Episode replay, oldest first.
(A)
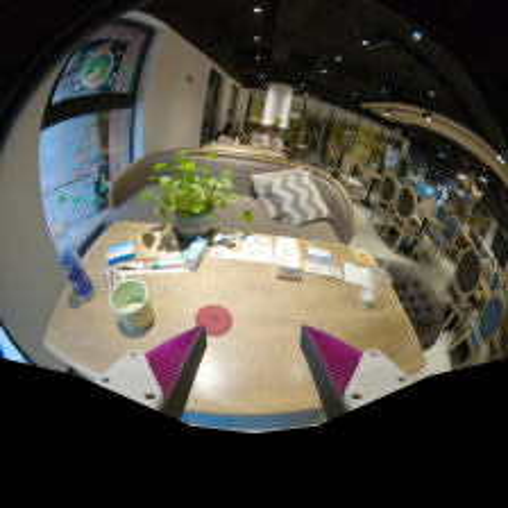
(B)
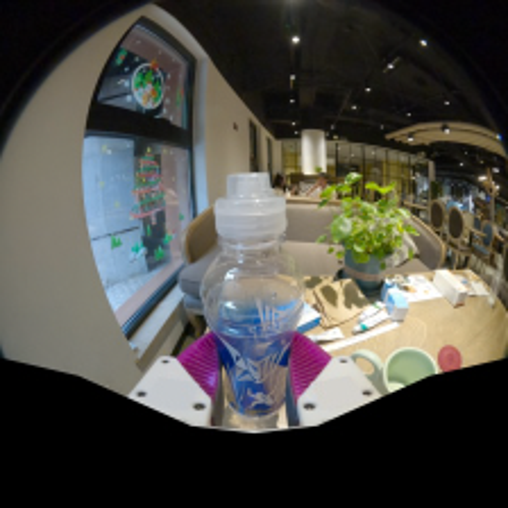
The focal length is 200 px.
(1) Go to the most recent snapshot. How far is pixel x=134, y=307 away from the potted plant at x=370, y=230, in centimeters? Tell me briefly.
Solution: 113.6 cm
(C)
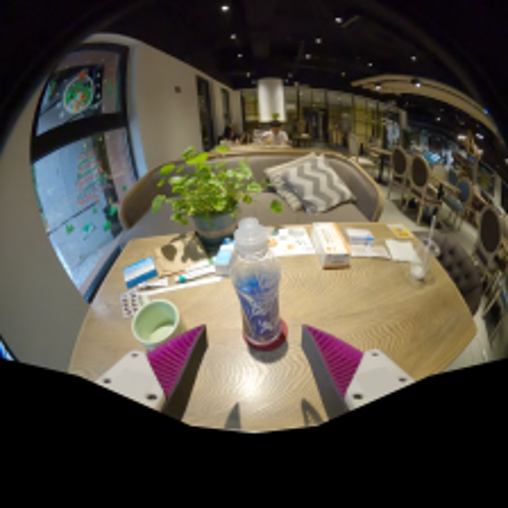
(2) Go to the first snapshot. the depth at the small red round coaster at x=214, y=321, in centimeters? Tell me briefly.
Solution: Depth: 45.1 cm.
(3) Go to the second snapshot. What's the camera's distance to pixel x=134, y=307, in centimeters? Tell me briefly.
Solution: I'd say 93.1 cm.
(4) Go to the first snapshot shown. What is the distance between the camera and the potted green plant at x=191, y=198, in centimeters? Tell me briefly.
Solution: About 55.5 cm from the camera.
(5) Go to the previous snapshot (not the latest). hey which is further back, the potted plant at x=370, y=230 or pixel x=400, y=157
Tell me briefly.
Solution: Looks like pixel x=400, y=157.
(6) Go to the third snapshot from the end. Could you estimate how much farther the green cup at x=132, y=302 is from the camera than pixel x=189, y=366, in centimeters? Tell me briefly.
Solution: About 33.0 cm.
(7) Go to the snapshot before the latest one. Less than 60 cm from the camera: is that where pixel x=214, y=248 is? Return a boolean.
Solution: false
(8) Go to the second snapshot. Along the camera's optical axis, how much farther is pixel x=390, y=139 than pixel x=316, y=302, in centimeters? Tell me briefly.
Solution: About 396.2 cm further away.
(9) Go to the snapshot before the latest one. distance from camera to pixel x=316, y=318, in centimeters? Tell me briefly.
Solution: Pixel x=316, y=318 sits about 36.7 cm away.
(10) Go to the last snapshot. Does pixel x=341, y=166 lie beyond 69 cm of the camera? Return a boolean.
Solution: true
